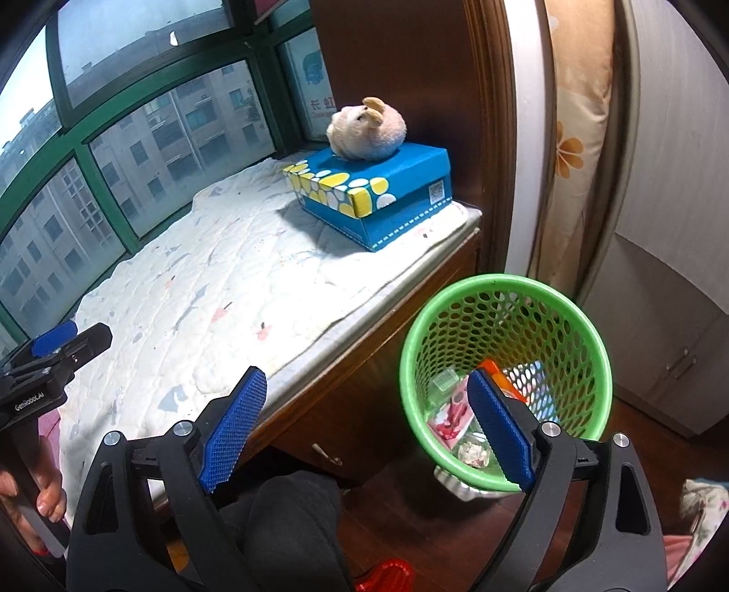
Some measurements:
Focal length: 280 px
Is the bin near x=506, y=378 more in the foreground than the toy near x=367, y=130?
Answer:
no
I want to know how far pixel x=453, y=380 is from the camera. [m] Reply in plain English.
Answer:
Pixel x=453, y=380 appears at a camera distance of 0.437 m.
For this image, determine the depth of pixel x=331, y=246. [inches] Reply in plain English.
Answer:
Looking through the camera, pixel x=331, y=246 is about 14.9 in away.
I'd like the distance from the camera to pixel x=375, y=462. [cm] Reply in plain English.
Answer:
Relative to the camera, pixel x=375, y=462 sits at a depth of 59.2 cm.
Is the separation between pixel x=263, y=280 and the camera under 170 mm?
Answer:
no
